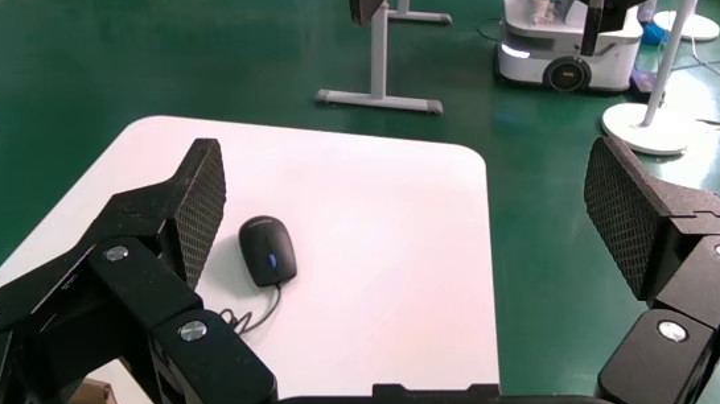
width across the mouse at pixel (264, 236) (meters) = 0.05
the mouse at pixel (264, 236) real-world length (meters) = 0.08
